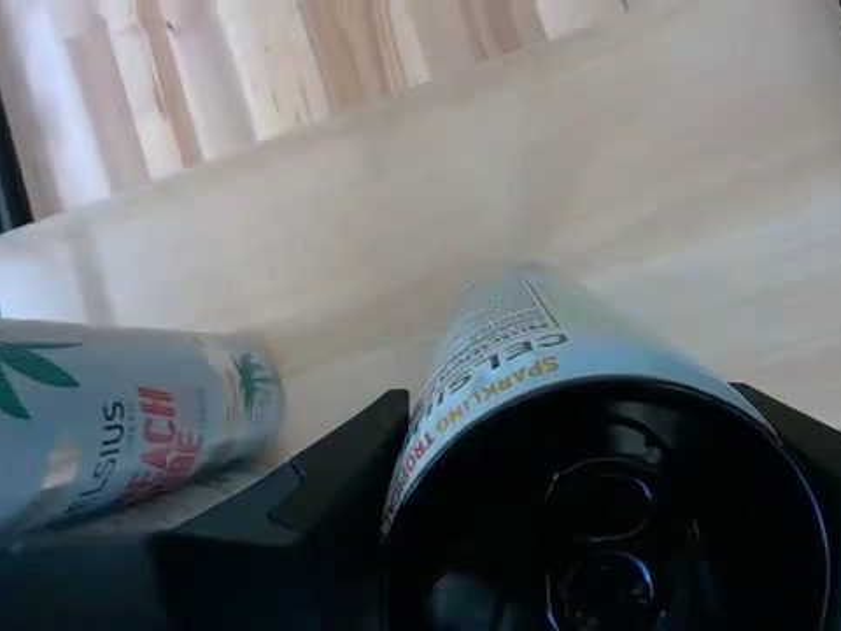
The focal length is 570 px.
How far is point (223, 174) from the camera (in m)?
0.259
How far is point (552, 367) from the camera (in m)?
0.070
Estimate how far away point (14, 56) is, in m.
0.431
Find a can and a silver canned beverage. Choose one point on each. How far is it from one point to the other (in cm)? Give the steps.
Can: pixel (591, 461), depth ~ 6.6 cm
Silver canned beverage: pixel (95, 412), depth ~ 14.4 cm
Offset across the image ~ 11.5 cm
Depth offset = 14.4 - 6.6 = 7.8 cm
Straight-line distance = sqrt(offset across the image**2 + depth offset**2) = sqrt(11.5**2 + 7.8**2) = 13.9 cm
